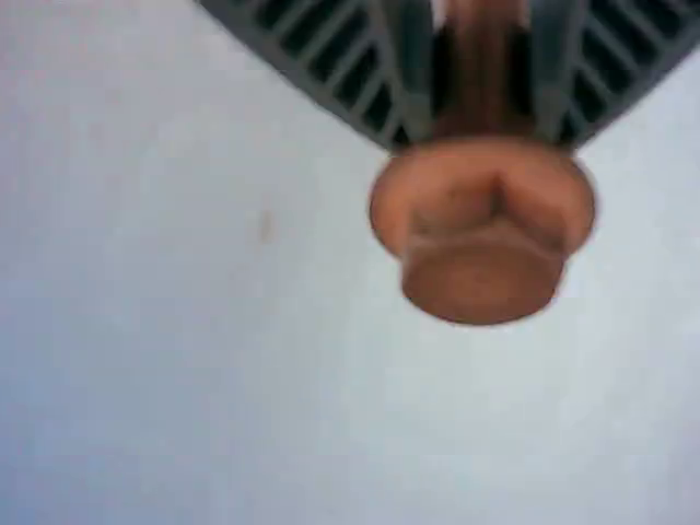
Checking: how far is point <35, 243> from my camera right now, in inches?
Around 10.1 in.
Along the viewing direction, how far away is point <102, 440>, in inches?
Around 11.1 in.
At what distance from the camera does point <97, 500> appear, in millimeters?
Around 290 mm.
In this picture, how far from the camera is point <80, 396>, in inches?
Around 10.9 in.
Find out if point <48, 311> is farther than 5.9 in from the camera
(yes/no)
Yes.
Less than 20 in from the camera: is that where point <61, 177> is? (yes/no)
Yes.
